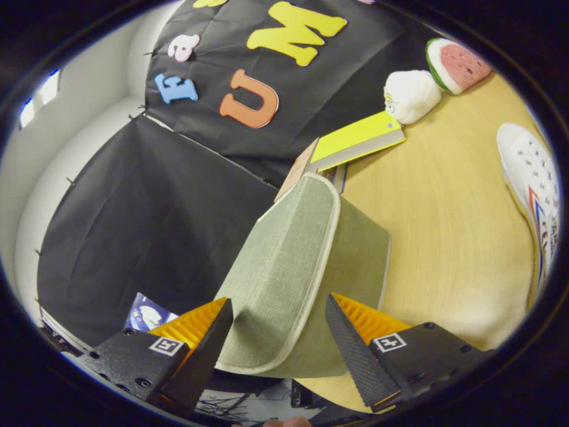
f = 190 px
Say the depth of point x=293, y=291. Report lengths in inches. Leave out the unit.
5.5
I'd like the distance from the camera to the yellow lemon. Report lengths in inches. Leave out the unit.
no yellow lemon in view
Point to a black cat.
not found
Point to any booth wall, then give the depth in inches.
x=144, y=226, 34.4 inches
